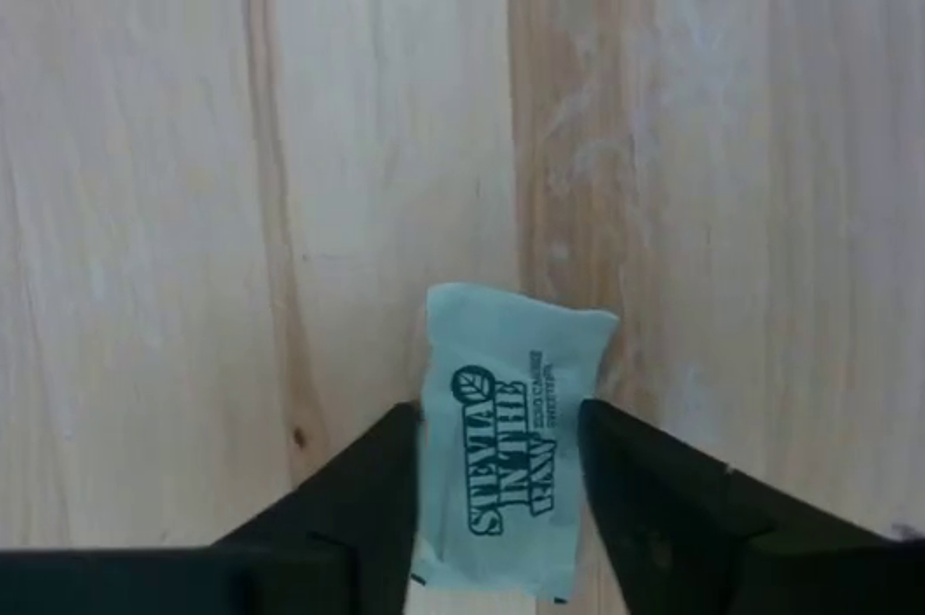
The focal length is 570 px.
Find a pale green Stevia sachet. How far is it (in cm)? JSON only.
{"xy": [513, 444], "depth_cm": 10.3}
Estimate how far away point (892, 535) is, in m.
0.115
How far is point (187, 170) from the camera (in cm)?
10.3
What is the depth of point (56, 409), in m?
0.108
